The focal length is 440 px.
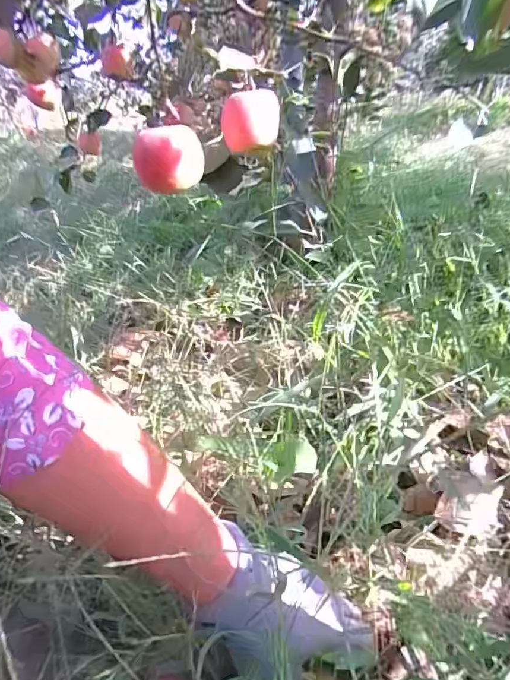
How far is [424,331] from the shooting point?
79.8cm

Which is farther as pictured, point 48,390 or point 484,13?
point 484,13

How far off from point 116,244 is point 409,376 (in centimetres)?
84.6

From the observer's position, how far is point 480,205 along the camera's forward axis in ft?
4.865

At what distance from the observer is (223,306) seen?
3.499 feet

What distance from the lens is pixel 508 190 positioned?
1.447m

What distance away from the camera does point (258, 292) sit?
3.498 feet

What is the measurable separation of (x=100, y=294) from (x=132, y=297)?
87mm

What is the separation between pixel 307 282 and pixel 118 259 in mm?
521

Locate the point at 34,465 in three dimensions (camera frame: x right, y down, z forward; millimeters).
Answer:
(-121, 69, 235)

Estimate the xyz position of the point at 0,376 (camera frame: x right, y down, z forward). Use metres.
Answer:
(-0.129, 0.018, 0.219)

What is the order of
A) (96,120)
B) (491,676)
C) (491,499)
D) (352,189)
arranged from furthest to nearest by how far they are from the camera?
(352,189) → (96,120) → (491,499) → (491,676)

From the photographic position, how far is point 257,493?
1.928 ft

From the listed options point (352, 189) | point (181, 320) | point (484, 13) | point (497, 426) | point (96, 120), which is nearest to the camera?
point (484, 13)

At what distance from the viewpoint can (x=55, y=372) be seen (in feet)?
0.799

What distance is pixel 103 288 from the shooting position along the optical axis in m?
1.111

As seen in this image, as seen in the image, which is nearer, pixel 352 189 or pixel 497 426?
pixel 497 426

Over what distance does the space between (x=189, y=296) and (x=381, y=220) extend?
1.547 ft

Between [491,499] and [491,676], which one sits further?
[491,499]

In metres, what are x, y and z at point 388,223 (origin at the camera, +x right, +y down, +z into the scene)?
(0.300, -0.261, 1.015)

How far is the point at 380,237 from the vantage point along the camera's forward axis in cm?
105.0

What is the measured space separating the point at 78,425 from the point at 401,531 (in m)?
0.412

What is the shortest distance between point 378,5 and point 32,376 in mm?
1504
